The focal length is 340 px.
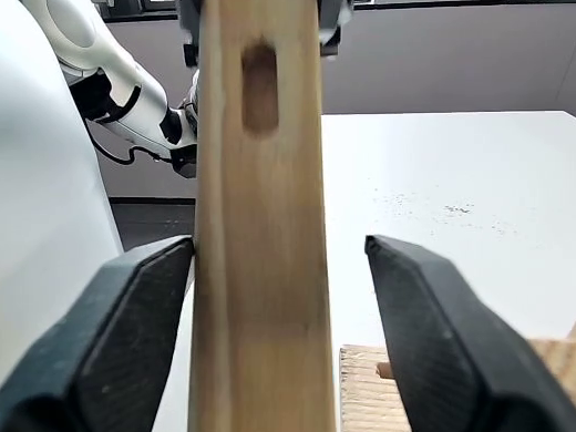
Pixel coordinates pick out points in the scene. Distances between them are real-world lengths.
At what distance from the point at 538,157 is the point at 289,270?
28.45 inches

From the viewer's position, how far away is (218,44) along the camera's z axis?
0.349ft

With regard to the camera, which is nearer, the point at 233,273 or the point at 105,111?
the point at 233,273

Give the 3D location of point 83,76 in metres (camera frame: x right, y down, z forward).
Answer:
(-0.184, -0.125, 0.309)

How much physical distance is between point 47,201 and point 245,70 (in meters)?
0.165

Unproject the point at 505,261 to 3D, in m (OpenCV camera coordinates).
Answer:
(0.268, 0.057, 0.411)

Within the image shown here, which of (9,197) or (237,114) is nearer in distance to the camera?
(237,114)

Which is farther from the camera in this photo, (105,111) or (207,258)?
(105,111)

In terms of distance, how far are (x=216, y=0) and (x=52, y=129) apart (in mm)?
159

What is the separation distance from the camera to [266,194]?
97 mm

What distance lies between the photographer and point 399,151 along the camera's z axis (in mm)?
689

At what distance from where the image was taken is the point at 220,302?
9.1cm

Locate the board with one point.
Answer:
(263,273)

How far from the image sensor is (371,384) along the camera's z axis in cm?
27.6

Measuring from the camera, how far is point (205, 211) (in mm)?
98

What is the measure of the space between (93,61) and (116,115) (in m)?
0.057

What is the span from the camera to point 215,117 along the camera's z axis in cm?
10.3

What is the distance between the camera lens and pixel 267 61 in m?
0.107
